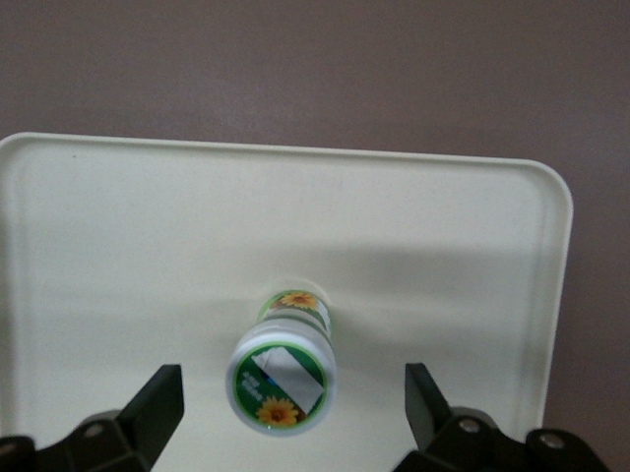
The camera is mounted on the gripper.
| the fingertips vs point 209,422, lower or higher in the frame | higher |
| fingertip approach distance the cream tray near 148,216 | 11.1 centimetres |
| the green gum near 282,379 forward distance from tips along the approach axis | 2.3 centimetres |
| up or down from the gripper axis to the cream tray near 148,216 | up |
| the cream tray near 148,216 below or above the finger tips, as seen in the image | above |
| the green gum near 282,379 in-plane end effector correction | left 0.8 centimetres and down 1.7 centimetres |
